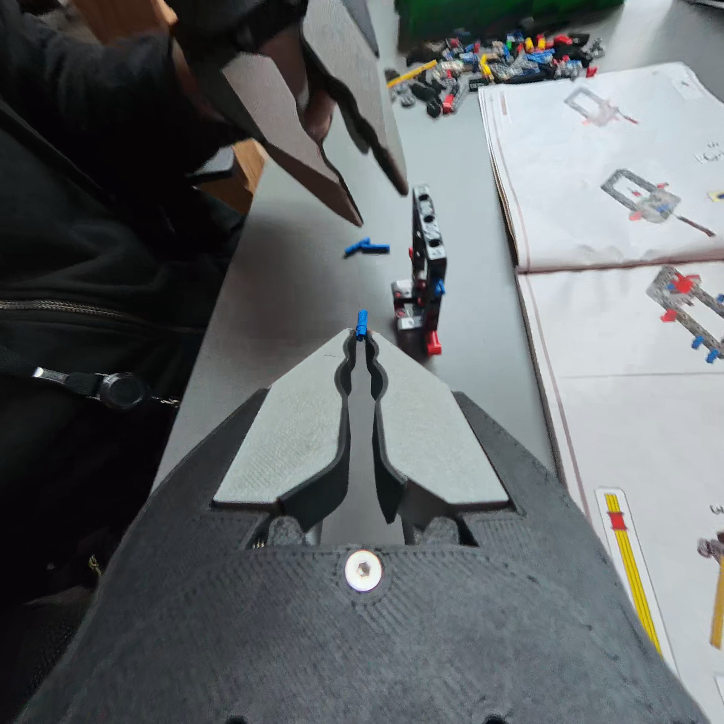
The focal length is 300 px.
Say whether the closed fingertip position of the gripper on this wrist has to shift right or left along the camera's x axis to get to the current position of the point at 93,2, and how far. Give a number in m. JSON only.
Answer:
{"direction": "left", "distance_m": 0.543}

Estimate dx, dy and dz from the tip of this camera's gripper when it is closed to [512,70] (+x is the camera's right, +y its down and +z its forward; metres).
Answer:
(0.168, -0.311, 0.185)

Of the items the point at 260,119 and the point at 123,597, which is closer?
the point at 123,597

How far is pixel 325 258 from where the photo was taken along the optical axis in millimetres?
267

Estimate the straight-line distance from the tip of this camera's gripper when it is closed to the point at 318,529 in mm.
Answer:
112

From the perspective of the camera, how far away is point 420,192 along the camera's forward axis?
0.15 meters

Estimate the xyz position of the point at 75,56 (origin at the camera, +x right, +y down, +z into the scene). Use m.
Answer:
(-0.249, -0.266, 0.264)

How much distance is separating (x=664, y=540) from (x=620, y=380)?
0.271 feet

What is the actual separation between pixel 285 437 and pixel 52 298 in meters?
0.26

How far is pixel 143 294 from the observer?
10.26 inches

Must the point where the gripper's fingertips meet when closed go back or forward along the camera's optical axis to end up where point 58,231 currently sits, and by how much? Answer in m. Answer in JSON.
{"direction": "forward", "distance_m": 0.081}

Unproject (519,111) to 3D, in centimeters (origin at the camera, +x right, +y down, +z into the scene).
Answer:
(16.2, -25.7, 31.2)

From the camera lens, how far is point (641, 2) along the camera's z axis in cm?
37.0

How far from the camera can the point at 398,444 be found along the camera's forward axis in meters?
0.08

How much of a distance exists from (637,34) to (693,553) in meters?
0.52

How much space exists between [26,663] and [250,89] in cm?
37.0

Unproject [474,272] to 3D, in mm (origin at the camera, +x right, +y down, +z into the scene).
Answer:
(87, -69, 235)

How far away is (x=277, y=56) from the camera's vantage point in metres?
0.18

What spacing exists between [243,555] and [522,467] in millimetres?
62

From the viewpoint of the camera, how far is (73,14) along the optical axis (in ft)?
5.36

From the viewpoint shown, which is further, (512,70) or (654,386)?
(512,70)

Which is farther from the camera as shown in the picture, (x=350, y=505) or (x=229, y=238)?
(x=229, y=238)

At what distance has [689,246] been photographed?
0.20 m

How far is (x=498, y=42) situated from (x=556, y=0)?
8.6 cm

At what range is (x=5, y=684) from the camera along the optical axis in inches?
7.50

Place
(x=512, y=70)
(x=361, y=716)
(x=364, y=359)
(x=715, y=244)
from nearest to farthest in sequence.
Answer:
(x=361, y=716)
(x=364, y=359)
(x=715, y=244)
(x=512, y=70)

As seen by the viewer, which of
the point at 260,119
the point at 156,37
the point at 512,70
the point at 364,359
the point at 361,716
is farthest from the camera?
the point at 512,70
